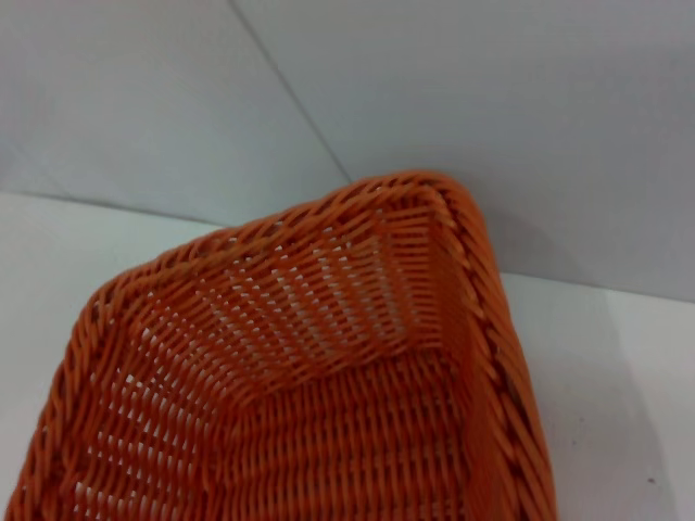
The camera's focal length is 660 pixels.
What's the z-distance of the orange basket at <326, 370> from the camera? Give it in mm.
In camera coordinates, the orange basket at <326, 370> has a depth of 355 millimetres.
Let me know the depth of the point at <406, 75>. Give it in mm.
The depth of the point at <406, 75> is 246 millimetres.
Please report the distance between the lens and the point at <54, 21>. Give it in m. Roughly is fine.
Along the camera's viewing axis, the point at <54, 21> is 0.32 metres out.
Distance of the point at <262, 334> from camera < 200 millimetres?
no
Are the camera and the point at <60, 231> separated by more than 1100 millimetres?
no
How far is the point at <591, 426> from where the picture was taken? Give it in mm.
In this image, the depth of the point at <591, 426> is roughly 285 millimetres.
